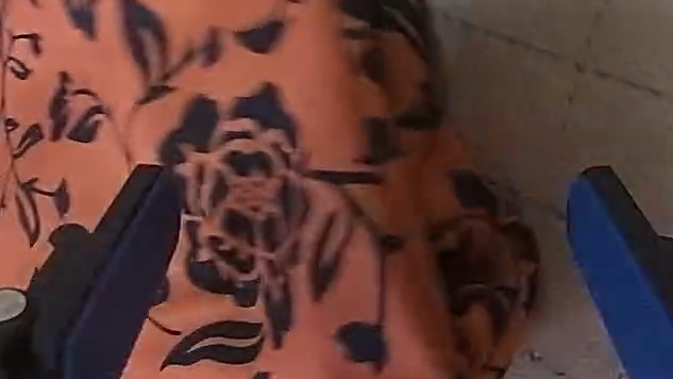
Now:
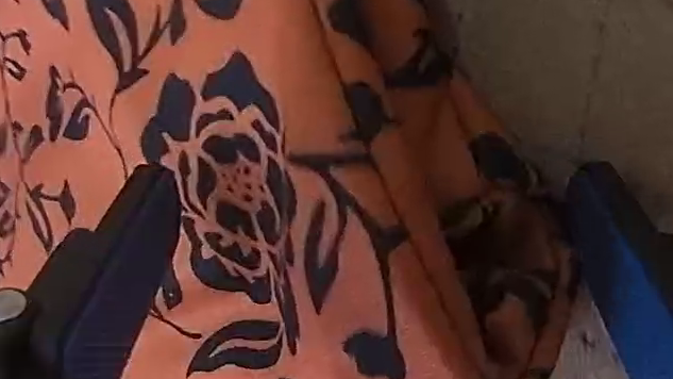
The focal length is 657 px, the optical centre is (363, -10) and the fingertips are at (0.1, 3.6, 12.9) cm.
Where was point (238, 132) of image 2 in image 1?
[257, 150]
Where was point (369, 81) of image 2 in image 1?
[383, 118]
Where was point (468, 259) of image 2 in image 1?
[446, 270]
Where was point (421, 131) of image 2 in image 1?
[418, 163]
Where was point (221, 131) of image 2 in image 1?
[241, 148]
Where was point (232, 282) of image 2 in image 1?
[221, 285]
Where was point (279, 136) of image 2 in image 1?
[296, 156]
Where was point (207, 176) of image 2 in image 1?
[221, 185]
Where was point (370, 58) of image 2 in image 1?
[385, 99]
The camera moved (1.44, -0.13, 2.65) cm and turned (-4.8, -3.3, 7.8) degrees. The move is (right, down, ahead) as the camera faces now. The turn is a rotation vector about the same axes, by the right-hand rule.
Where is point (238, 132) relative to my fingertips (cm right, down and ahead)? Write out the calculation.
Same point in image 1: (257, 150)
Lens distortion: small
Without the rotation = (257, 150) rotated by (4.8, 3.3, -7.8) degrees = (315, 102)
Shift in x = 315 - 238 = 77 px
Pixels from centre = 315 - 363 = -48 px
Depth = (focal length * move right - pixels from centre * move ahead) / shift = (657 * 1.44 - (-48) * 2.65) / 77 = (946.08 - (-127.2)) / 77 = 1073.28 / 77 = 13.9 cm
Right of the camera = (x - centre x) * depth / focal length = (238 - 363) * 13.9 / 657 = -2.6 cm
Down from the camera = (y - centre y) * depth / focal length = (132 - (-10)) * 13.9 / 657 = 3.0 cm
Offset = (right, down, depth) - fingertips = (-2.6, 3.0, 13.9) - (0.1, 3.6, 12.9) = (-2.7, -0.6, 1.0) cm
Is that point where the fingertips would close? maybe
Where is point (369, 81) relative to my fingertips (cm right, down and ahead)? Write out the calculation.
Same point in image 1: (383, 118)
Lens distortion: small
Without the rotation = (383, 118) rotated by (4.8, 3.3, -7.8) degrees = (434, 56)
Shift in x = 434 - 369 = 65 px
Pixels from centre = 434 - 363 = 71 px
Depth = (focal length * move right - pixels from centre * move ahead) / shift = (657 * 1.44 - 71 * 2.65) / 65 = (946.08 - 188.15) / 65 = 757.93 / 65 = 11.7 cm
Right of the camera = (x - centre x) * depth / focal length = (369 - 363) * 11.7 / 657 = 0.1 cm
Down from the camera = (y - centre y) * depth / focal length = (81 - (-10)) * 11.7 / 657 = 1.6 cm
Offset = (right, down, depth) - fingertips = (0.1, 1.6, 11.7) - (0.1, 3.6, 12.9) = (0.0, -2.0, -1.2) cm
Is that point where the fingertips would close? no
